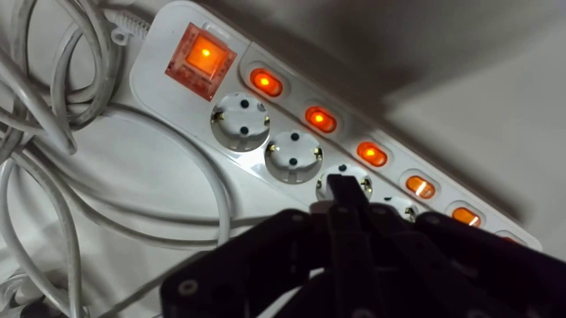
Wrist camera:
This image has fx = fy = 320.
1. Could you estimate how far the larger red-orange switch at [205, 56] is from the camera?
roughly 19.7 centimetres
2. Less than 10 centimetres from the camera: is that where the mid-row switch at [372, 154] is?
no
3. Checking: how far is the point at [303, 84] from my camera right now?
roughly 20.4 centimetres
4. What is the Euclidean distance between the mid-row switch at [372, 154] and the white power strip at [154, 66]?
roughly 15.0 centimetres
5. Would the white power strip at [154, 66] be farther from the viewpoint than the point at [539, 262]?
yes
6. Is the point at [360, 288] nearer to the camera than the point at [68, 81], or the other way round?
the point at [360, 288]
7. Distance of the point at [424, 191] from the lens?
roughly 22.5 centimetres
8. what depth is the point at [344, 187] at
roughly 15.3 centimetres
